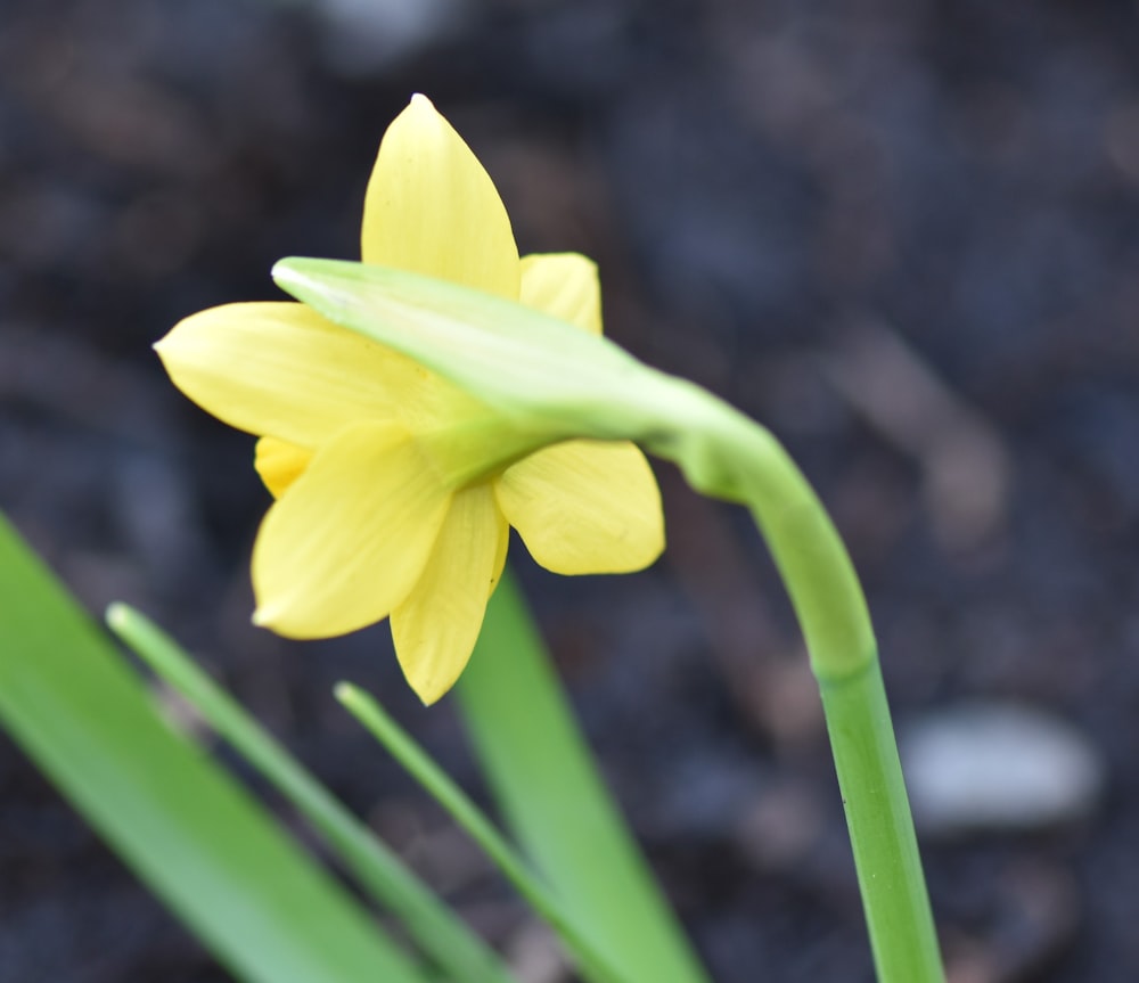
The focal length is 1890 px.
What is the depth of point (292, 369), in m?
0.170
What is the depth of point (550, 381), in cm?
15.4
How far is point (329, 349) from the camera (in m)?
0.172
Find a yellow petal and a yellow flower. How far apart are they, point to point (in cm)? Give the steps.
Yellow petal: pixel (296, 374), depth ≈ 17.0 cm
Yellow flower: pixel (411, 433), depth ≈ 17.4 cm
Gap across the image ≈ 1.1 cm
Depth gap = 17.4 - 17.0 = 0.4 cm
Total distance = √(gap across the image² + depth gap²) = √(1.1² + 0.4²) = 1.2 cm
